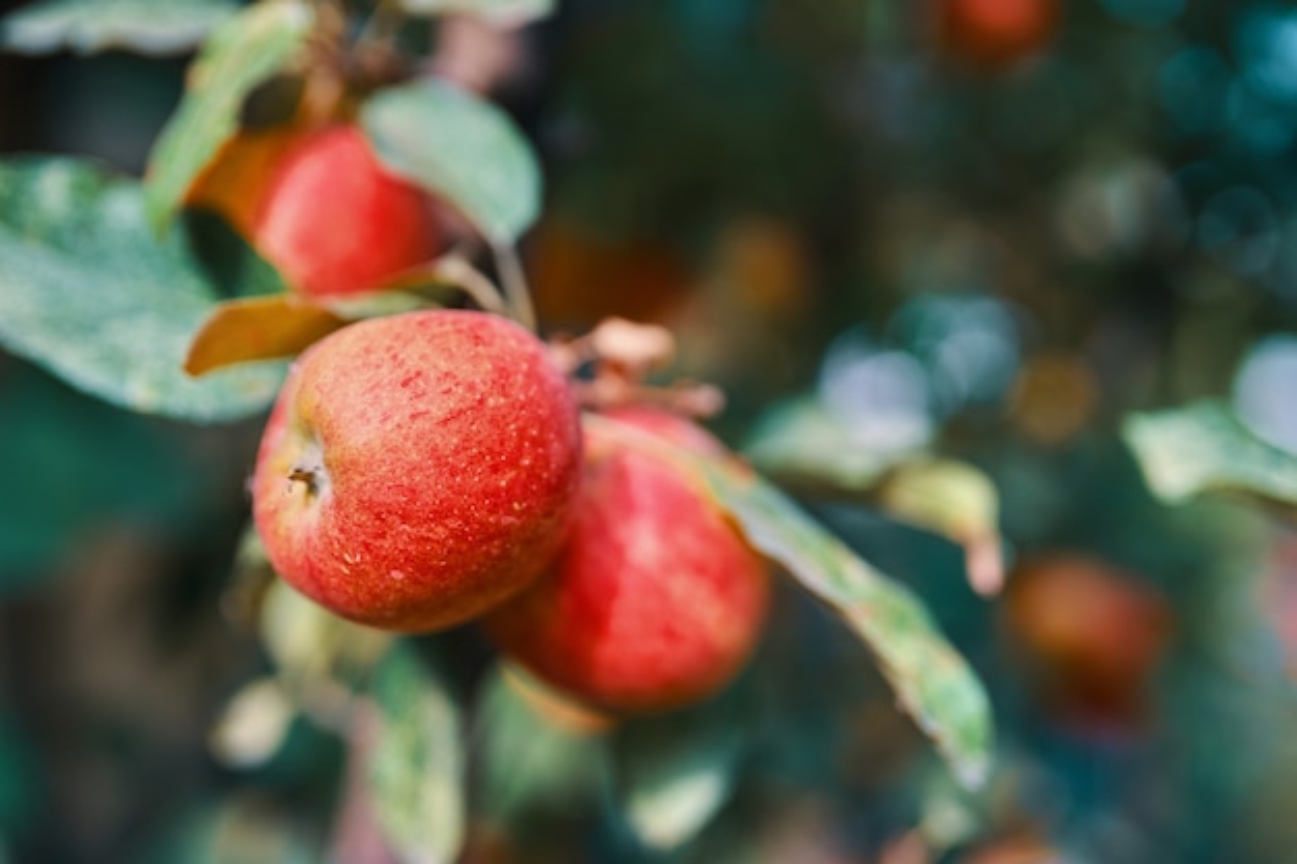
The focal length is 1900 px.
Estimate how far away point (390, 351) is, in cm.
31.0
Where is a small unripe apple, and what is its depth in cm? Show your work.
Position in the image: (419, 469)
Edges: (286, 577), (548, 361)
Span in the image = sqrt((548 - 286)^2 + (577 - 361)^2) = 340 px
Actual span ≈ 5.5 cm
Depth = focal length * actual span / span in the image = 1900 * 5.5 / 340 = 30.7 cm
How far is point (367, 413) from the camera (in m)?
0.305
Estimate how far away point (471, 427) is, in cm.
31.0
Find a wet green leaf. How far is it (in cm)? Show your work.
Position in the image: (854, 601)
Edges: (593, 415), (991, 742)
Span in the image = sqrt((991 - 593)^2 + (742 - 415)^2) = 515 px
Actual span ≈ 9.4 cm
Depth = focal length * actual span / span in the image = 1900 * 9.4 / 515 = 34.7 cm
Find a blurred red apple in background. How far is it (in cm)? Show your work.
Position in the image: (1086, 635)
Edges: (1034, 558), (1140, 715)
Span in the image = sqrt((1140 - 1034)^2 + (715 - 558)^2) = 189 px
Actual span ≈ 6.4 cm
Depth = focal length * actual span / span in the image = 1900 * 6.4 / 189 = 64.3 cm
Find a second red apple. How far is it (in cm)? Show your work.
Position in the image: (641, 581)
Edges: (614, 711), (674, 417)
Span in the image = sqrt((674 - 614)^2 + (711 - 417)^2) = 300 px
Actual span ≈ 5.9 cm
Depth = focal length * actual span / span in the image = 1900 * 5.9 / 300 = 37.4 cm
